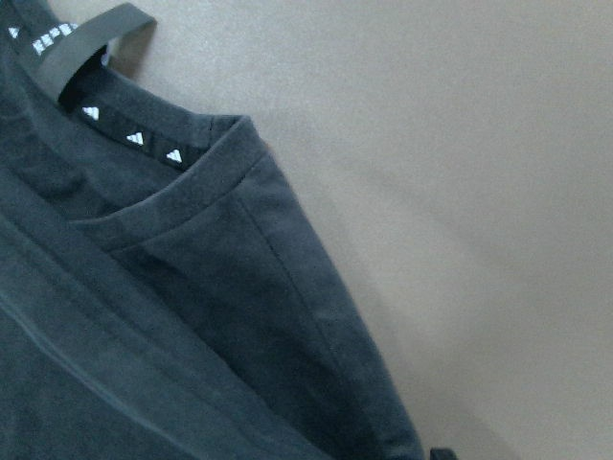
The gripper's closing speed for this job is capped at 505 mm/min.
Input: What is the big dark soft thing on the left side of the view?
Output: A dark garment, like a shirt
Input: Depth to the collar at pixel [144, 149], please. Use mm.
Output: About 178 millimeters.
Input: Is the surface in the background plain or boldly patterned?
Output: The surface looks plain.
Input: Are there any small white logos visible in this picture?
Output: Yes, small white logos run along a dark strip.
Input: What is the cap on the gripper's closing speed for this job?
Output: 505 mm/min
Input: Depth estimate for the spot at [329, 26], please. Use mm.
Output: 180 millimeters from the camera.
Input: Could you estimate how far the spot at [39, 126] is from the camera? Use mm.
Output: It's about 184 millimeters away.
